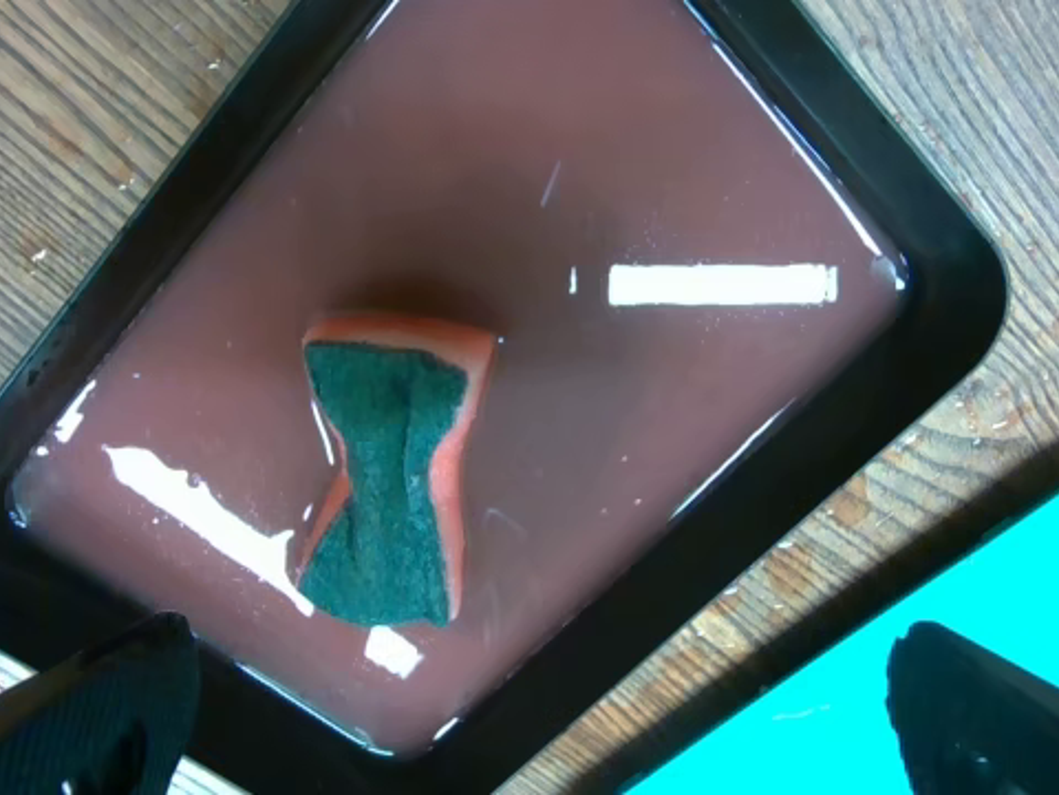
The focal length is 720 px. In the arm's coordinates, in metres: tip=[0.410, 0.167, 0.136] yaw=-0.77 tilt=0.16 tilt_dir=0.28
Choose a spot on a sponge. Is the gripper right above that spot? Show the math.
Sponge: at (398, 367)
Spot straight below the gripper: (508, 371)
Gap right in the image ≈ -0.030 m
Gap up in the image ≈ 0.010 m
Image right, in the arm's axes = (cos(yaw), sin(yaw)) = (cos(-0.77), sin(-0.77)) = (0.718, -0.696)
Image up, in the arm's axes = (-sin(yaw), cos(yaw)) = (0.696, 0.718)
Move = gap right * image right + gap up * image up = -0.030 * (0.718, -0.696) + 0.010 * (0.696, 0.718) = (-0.015, 0.028) m
Target = tip + move = (0.410, 0.167) + (-0.015, 0.028) = (0.395, 0.195) m
Length of the move = sqrt((-0.015)^2 + 0.028^2) = 0.032 m
Lined up (within 0.02 m)? 0.032 >= 0.02, so no
